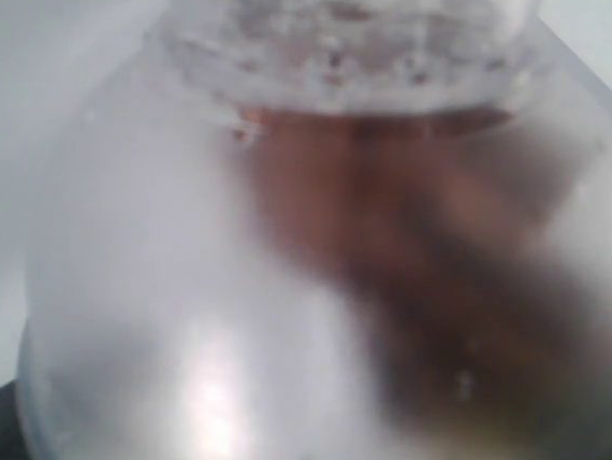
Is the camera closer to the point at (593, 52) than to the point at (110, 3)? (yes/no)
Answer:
No.
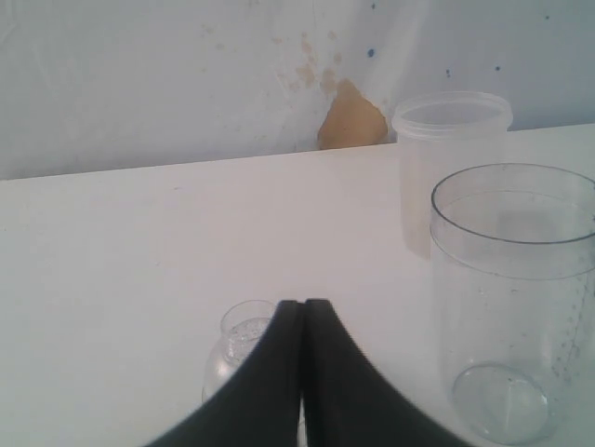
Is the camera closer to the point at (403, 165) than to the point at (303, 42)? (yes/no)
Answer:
Yes.
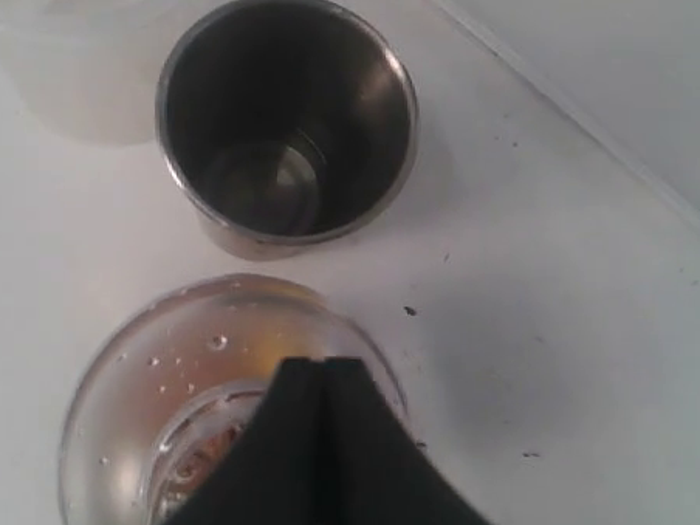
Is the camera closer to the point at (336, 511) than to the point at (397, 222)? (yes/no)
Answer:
Yes.
